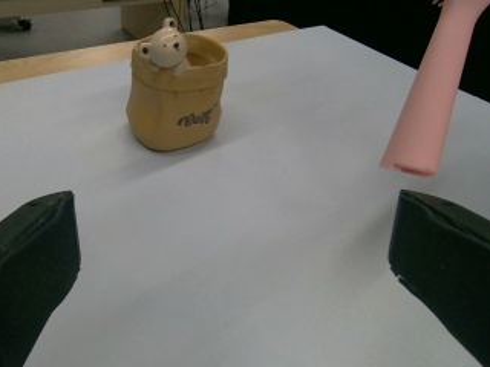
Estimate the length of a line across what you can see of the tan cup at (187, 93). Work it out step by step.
Actual size ≈ 7.2 cm
Opposite edges: (132, 88), (219, 96)
Size in pixels = √((219 − 132)² + (96 − 88)²) = 87 px
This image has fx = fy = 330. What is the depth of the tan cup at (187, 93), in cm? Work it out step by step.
Distance from the camera = focal length × actual size / size in pixels = 330 × 7.2 / 87 = 27.3 cm
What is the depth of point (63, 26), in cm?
189.4
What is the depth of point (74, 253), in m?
0.083
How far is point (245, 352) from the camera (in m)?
0.180
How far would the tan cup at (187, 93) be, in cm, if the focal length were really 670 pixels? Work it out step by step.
Distance from the camera = focal length × actual size / size in pixels = 670 × 7.2 / 87 = 55.4 cm
